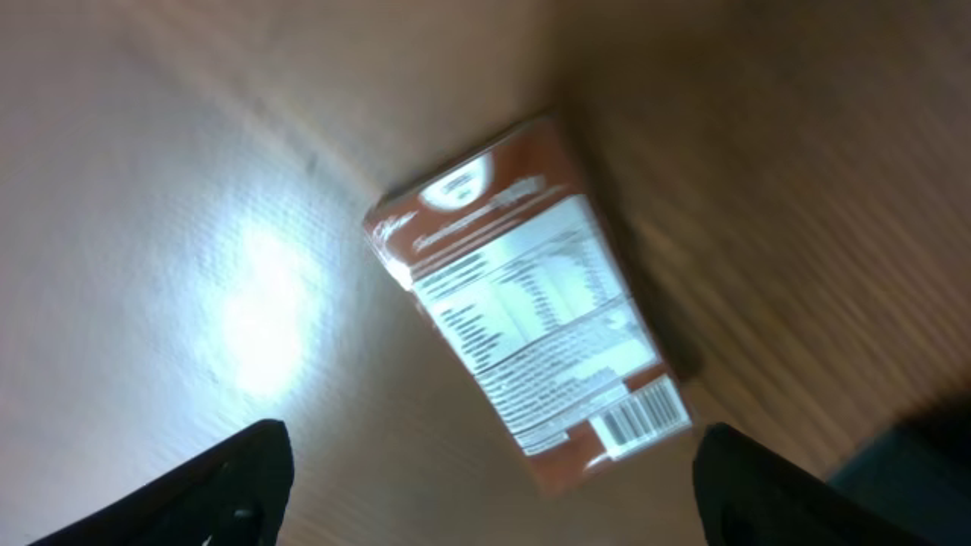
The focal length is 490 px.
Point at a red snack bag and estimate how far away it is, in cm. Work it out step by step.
Location: (490, 243)
Edge pixels: (454, 351), (618, 269)
Apparent span = √((618 − 454)² + (351 − 269)²) = 183 px
Physical span ≈ 7.0 cm
Depth = focal length × physical span ÷ apparent span = 490 × 7.0 ÷ 183 = 18.7 cm
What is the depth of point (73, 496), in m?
0.25
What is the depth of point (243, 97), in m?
0.18
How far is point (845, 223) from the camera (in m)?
0.21
